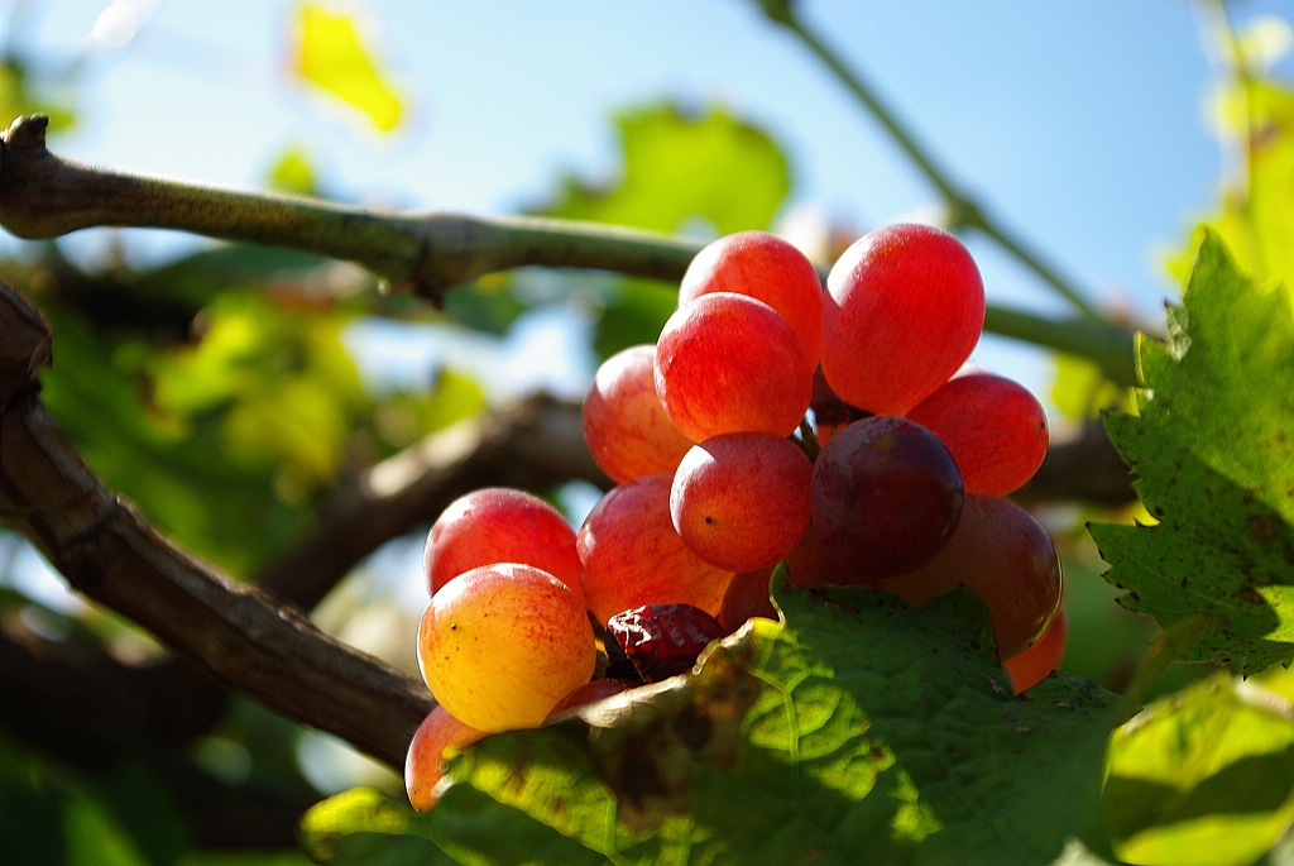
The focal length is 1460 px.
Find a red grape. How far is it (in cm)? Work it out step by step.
Position in the image: (900, 316)
Edge pixels: (857, 407), (940, 229)
Span in the image = sqrt((940 - 857)^2 + (407 - 229)^2) = 196 px
Physical span: about 2.3 cm
Depth = focal length * physical span / span in the image = 1460 * 2.3 / 196 = 17.1 cm
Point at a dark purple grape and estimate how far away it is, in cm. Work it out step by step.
Position in the image: (883, 497)
Edge pixels: (859, 580), (906, 420)
Span in the image = sqrt((906 - 859)^2 + (580 - 420)^2) = 167 px
Physical span: about 1.8 cm
Depth = focal length * physical span / span in the image = 1460 * 1.8 / 167 = 15.7 cm
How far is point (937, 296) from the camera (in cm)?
17.3
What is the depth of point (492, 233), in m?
0.22
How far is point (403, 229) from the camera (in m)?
0.21
